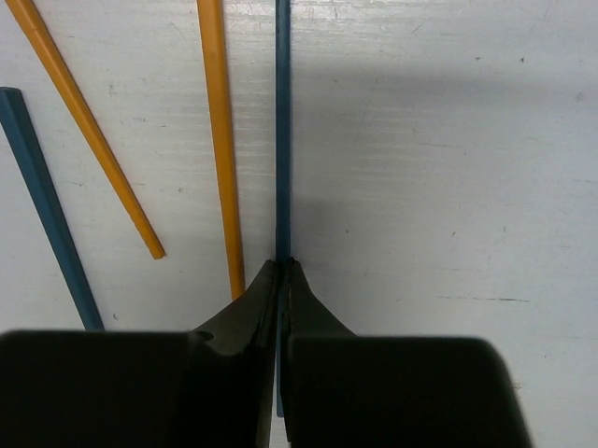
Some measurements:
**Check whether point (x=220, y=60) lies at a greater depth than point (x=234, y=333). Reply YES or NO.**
YES

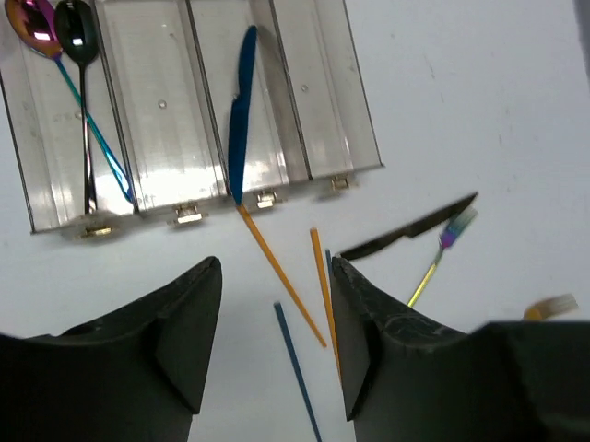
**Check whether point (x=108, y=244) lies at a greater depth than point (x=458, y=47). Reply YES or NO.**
NO

